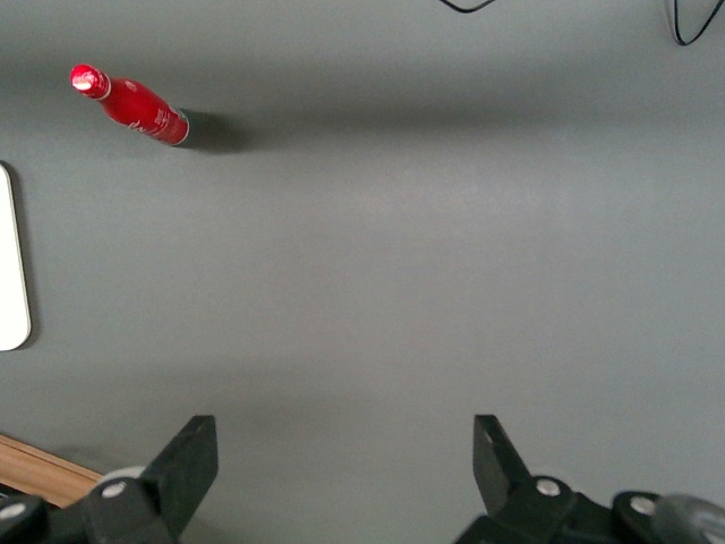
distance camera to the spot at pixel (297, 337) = 61 centimetres.
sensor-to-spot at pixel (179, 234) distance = 59 centimetres.
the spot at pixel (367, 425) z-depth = 63 centimetres.
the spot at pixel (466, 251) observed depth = 61 centimetres.
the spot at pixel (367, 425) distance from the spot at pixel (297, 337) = 16 centimetres.
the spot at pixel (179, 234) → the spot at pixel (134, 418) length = 26 centimetres.
